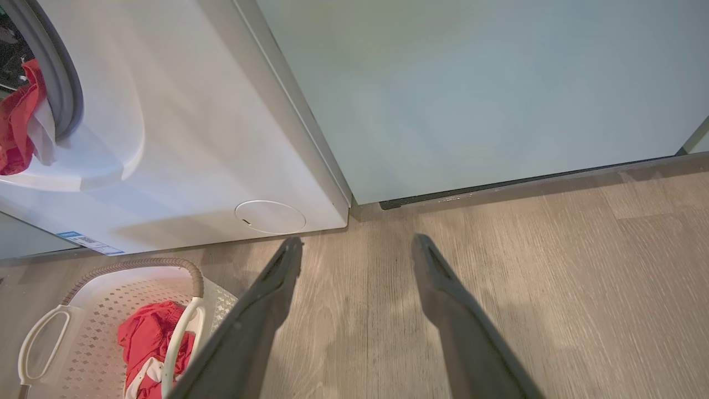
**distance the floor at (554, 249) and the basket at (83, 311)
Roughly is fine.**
approx. 727 mm

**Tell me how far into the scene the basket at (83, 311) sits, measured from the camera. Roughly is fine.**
approx. 414 mm

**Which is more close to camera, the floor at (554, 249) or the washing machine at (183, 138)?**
the washing machine

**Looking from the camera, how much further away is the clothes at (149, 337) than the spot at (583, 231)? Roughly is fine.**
approx. 57 mm

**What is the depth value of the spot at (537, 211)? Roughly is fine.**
approx. 410 mm

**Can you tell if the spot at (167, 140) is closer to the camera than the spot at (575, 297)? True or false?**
true

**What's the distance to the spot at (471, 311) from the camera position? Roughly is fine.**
approx. 67 mm

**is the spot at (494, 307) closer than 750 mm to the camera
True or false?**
true

